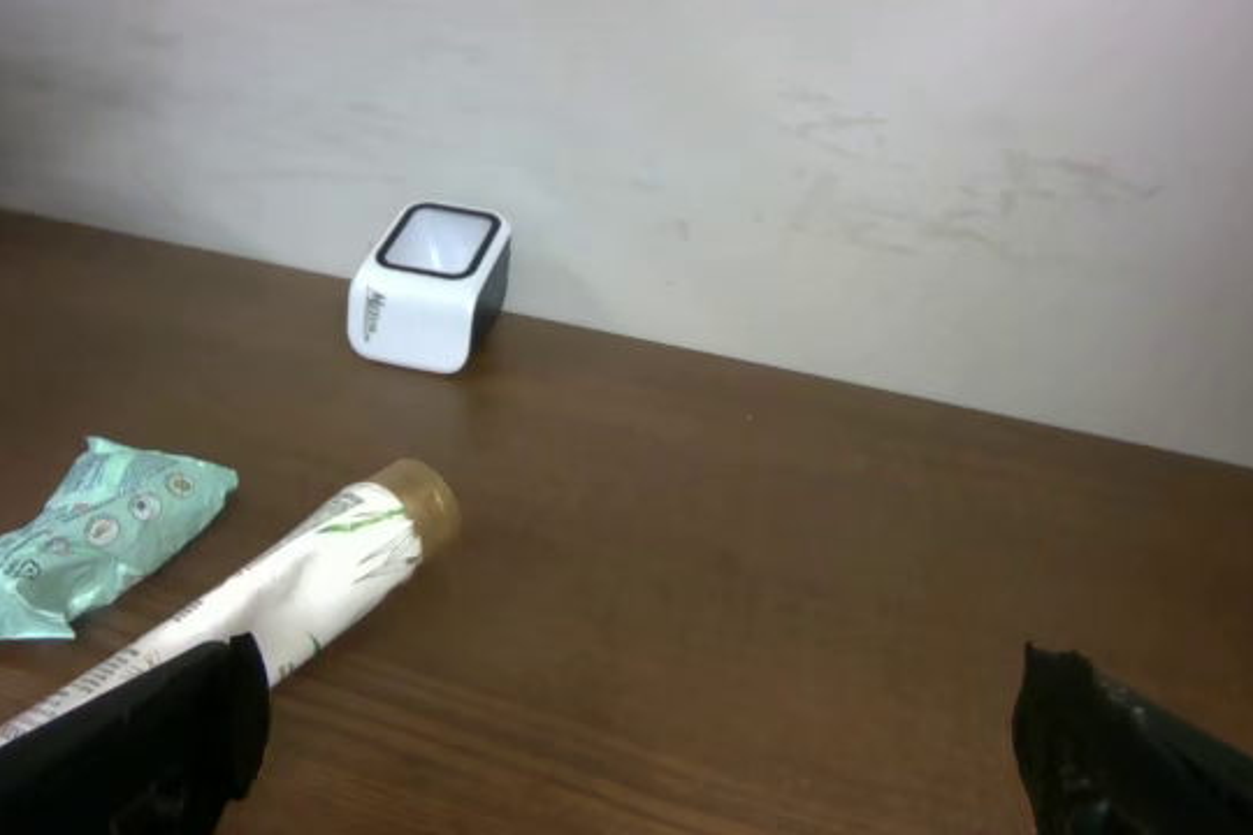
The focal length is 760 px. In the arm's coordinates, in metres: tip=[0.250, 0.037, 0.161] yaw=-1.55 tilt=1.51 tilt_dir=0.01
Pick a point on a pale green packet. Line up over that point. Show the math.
Pale green packet: pixel (3, 587)
Going straight down, the gripper lands: below the picture
Error right in the picture ≈ -0.187 m
Error up in the picture ≈ 0.116 m
Picture right, in the arm's axes = (cos(yaw), sin(yaw)) = (cos(-1.55), sin(-1.55)) = (0.021, -1.000)
Picture up, in the arm's axes = (-sin(yaw), cos(yaw)) = (1.000, 0.021)
Move = error right × picture right + error up × picture up = -0.187 × (0.021, -1.000) + 0.116 × (1.000, 0.021) = (0.112, 0.189) m
New position = tip + move = (0.250, 0.037) + (0.112, 0.189) = (0.362, 0.226) m
Distance to move = √(0.112² + 0.189²) = 0.220 m
Lined up before moving (within 0.02 m)? 0.220 ≥ 0.02, so no
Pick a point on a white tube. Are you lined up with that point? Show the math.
White tube: pixel (300, 592)
Going straight down, the gripper lands: below the picture
Error right in the picture ≈ -0.107 m
Error up in the picture ≈ 0.149 m
Picture right, in the arm's axes = (cos(yaw), sin(yaw)) = (cos(-1.55), sin(-1.55)) = (0.021, -1.000)
Picture up, in the arm's axes = (-sin(yaw), cos(yaw)) = (1.000, 0.021)
Move = error right × picture right + error up × picture up = -0.107 × (0.021, -1.000) + 0.149 × (1.000, 0.021) = (0.147, 0.110) m
New position = tip + move = (0.250, 0.037) + (0.147, 0.110) = (0.397, 0.147) m
Distance to move = √(0.147² + 0.110²) = 0.184 m
Lined up (within 0.02 m)? 0.184 ≥ 0.02, so no
